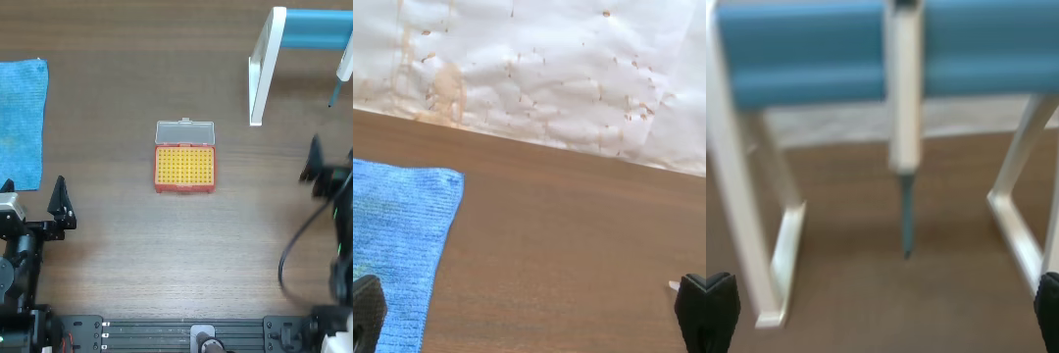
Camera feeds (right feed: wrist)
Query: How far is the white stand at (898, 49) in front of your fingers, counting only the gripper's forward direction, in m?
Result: 0.157 metres.
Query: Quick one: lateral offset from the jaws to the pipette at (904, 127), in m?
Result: 0.010 metres right.
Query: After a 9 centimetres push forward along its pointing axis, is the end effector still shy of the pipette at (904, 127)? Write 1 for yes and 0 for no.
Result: 1
